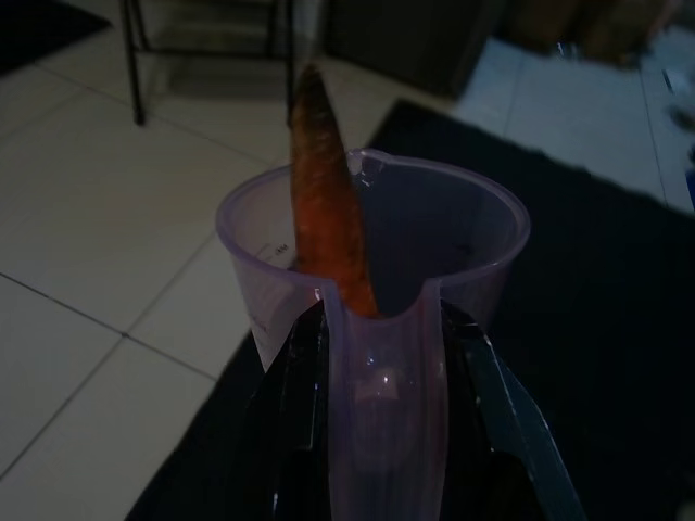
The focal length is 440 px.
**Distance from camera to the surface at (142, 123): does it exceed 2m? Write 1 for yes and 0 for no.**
0

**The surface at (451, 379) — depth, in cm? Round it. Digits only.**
8

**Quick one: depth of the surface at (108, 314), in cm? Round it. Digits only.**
75

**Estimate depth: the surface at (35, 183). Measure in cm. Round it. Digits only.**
89

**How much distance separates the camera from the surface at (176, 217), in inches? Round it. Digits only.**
36

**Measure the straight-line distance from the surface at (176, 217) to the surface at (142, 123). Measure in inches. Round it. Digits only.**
14

